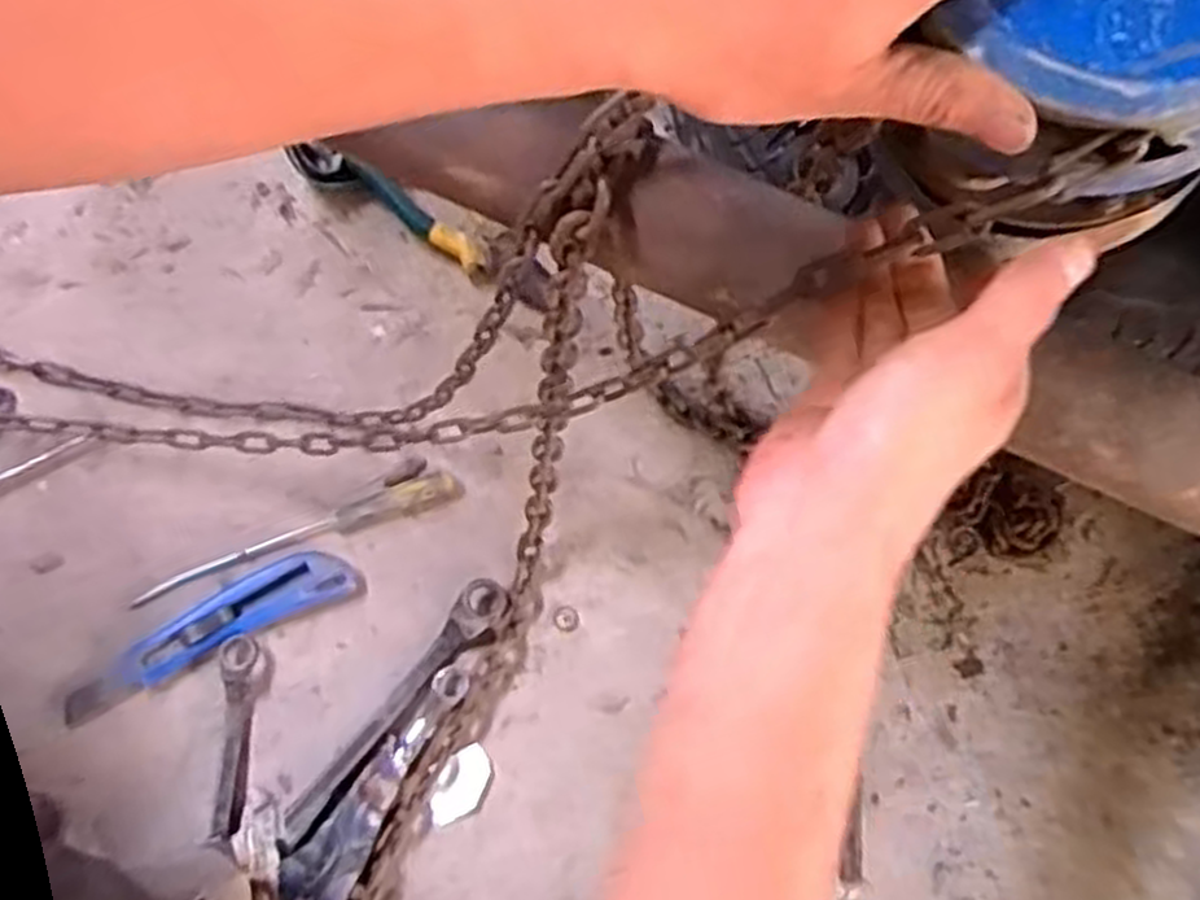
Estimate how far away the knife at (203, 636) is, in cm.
69.9
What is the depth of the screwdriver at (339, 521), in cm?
71.0
